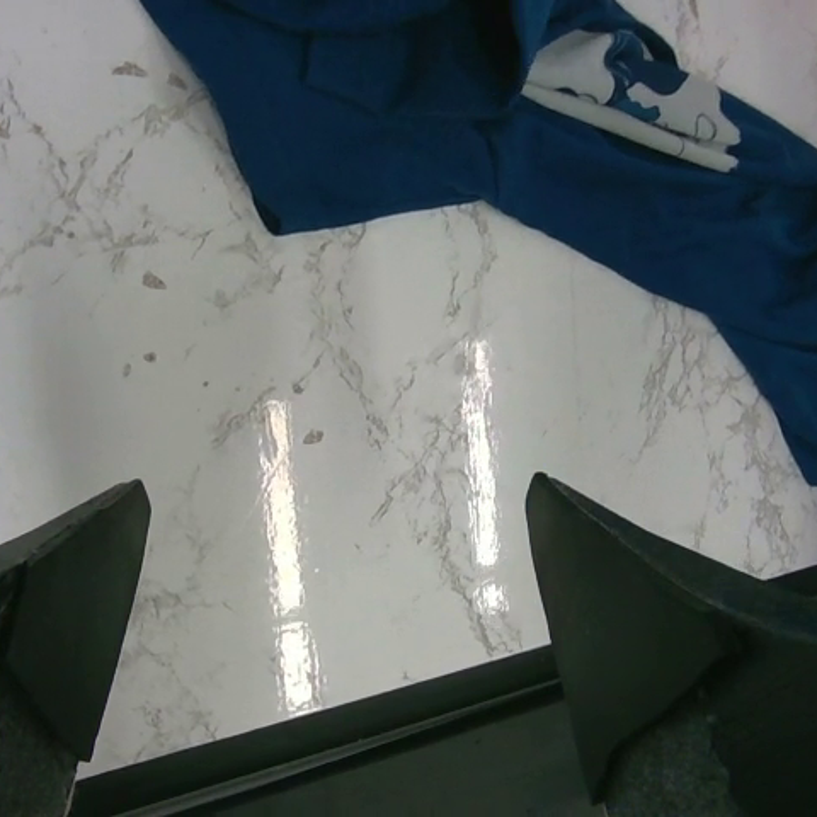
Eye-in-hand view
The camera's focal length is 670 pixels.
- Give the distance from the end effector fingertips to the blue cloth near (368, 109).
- 24.8 centimetres
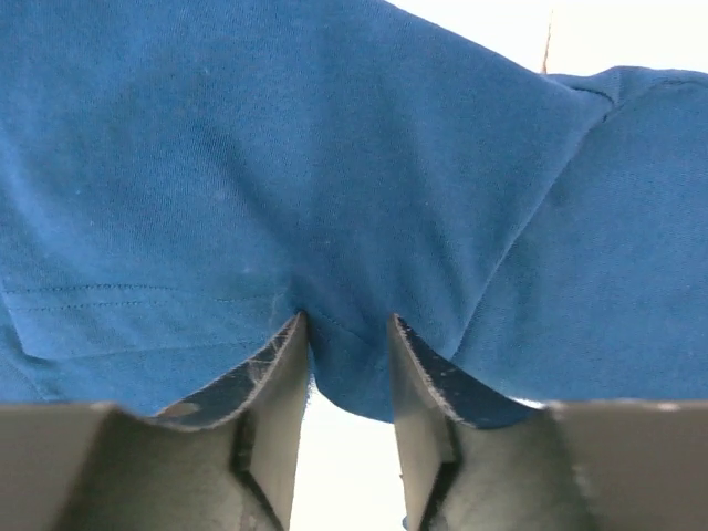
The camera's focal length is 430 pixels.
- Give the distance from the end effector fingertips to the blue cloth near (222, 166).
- 6.7 centimetres
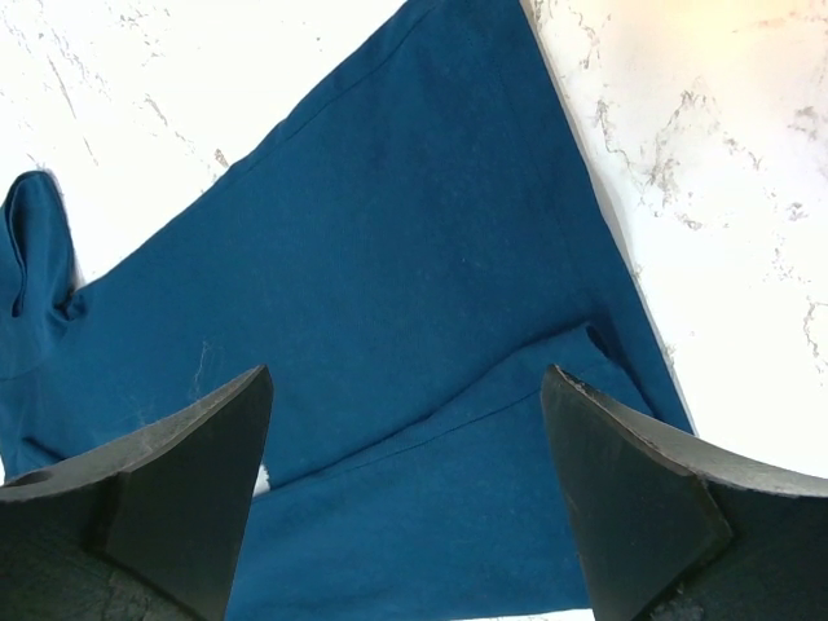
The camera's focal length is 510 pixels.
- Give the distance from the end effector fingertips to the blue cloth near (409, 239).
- 12.4 centimetres
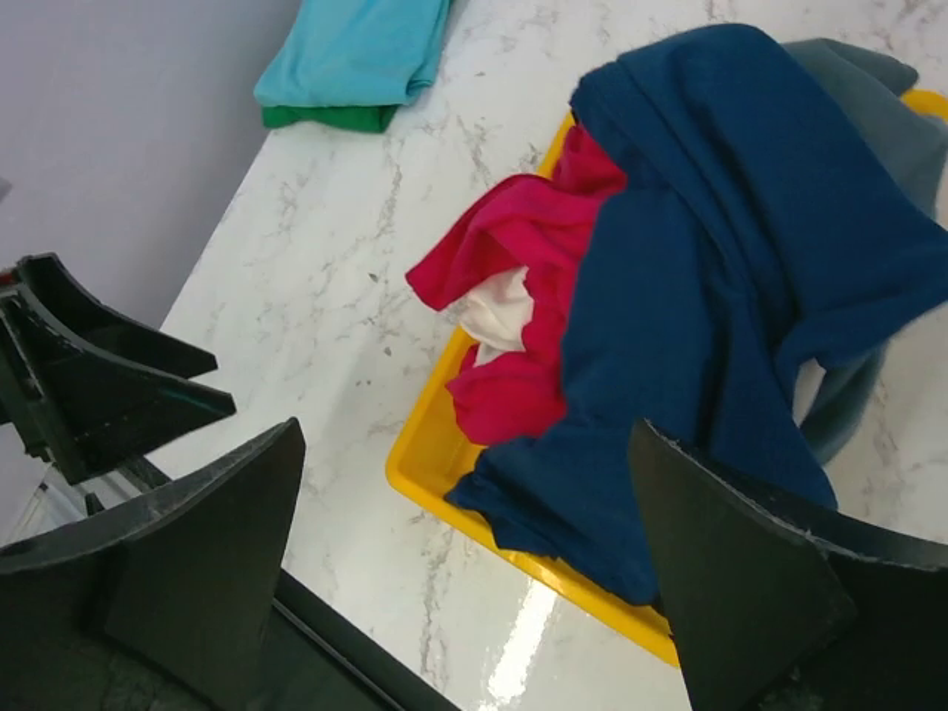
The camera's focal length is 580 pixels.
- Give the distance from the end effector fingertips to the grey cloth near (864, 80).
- 28.1 centimetres
